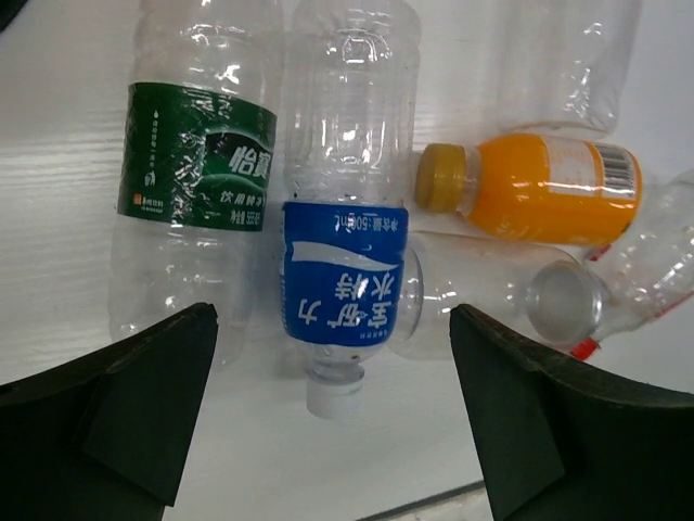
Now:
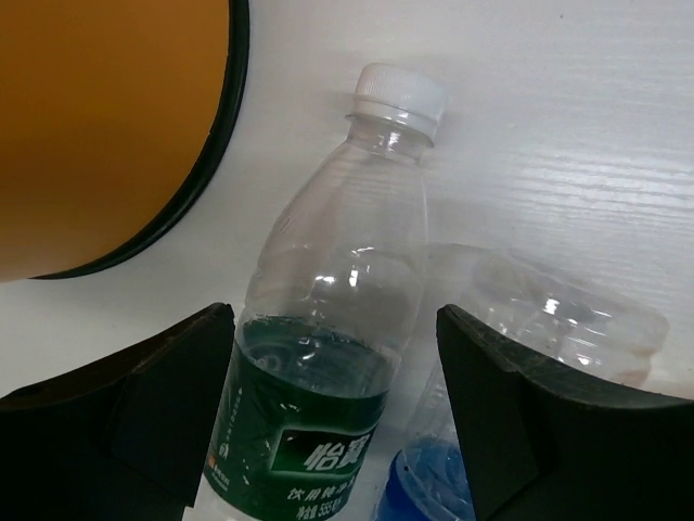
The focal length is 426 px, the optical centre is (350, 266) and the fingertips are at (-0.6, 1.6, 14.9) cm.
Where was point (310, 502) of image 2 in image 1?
[239, 206]
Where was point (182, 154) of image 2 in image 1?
out of view
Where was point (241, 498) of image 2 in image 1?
[177, 213]
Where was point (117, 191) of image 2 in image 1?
out of view
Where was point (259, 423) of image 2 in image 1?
[182, 135]
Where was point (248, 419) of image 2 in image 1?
[170, 136]
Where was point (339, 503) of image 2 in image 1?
[259, 219]
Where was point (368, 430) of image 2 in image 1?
[269, 149]
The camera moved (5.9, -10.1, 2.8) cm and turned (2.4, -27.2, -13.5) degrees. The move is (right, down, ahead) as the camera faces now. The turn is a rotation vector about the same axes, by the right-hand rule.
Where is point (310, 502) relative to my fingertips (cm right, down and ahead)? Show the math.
Match in image 1: (239, 206)
Lens distortion: small
Without the rotation = (239, 206) rotated by (-2.4, 27.2, 13.5) degrees = (458, 224)
Parallax in y = 224 - 502 = -278 px
Pixels from centre = 224 - 266 = -42 px
Depth = (focal length × move down - pixels from centre × move ahead) / parallax = (426 × (-10.1) - (-42) × 2.8) / (-278) = (-4302.6 - (-117.6)) / (-278) = -4185 / (-278) = 15.1 cm
Right of the camera = (x - centre x) × depth / focal length = (310 - 350) × 15.1 / 426 = -1.4 cm
Down from the camera = (y - centre y) × depth / focal length = (502 - 266) × 15.1 / 426 = 8.4 cm
Offset = (right, down, depth) - fingertips = (-1.4, 8.4, 15.1) - (-0.6, 1.6, 14.9) = (-0.8, 6.8, 0.2) cm
Between the fingers? no
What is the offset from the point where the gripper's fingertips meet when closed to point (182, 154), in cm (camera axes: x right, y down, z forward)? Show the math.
Match in image 1: out of view, so can't triangulate
Estimated depth ≈ 17.7 cm
Right of the camera = (x - centre x) × depth / focal length = (182 - 350) × 17.7 / 426 = -7.0 cm
Down from the camera = (y - centre y) × depth / focal length = (154 - 266) × 17.7 / 426 = -4.7 cm
Offset = (right, down, depth) - fingertips = (-7.0, -4.7, 17.7) - (-0.6, 1.6, 14.9) = (-6.4, -6.3, 2.8) cm
Between the fingers? no
